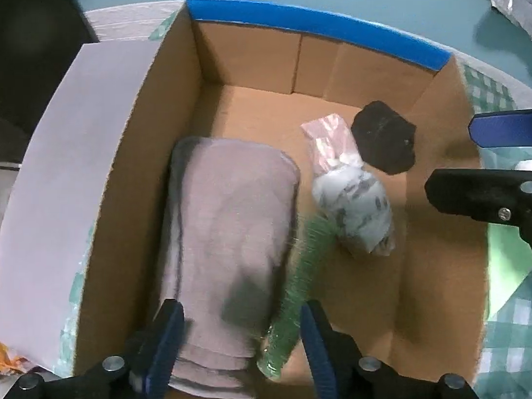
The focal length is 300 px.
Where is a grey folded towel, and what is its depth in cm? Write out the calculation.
Pixel: (226, 241)
Edges: (158, 260), (280, 277)
Size in the image = sqrt((280 - 158)^2 + (277 - 260)^2) = 123 px
Actual size ≈ 9.3 cm
Depth = focal length * actual size / size in the image = 300 * 9.3 / 123 = 22.7 cm
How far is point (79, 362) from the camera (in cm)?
13.5
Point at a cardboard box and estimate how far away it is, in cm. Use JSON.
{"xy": [443, 280], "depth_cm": 17.5}
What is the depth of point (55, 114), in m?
0.291
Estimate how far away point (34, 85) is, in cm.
62.2
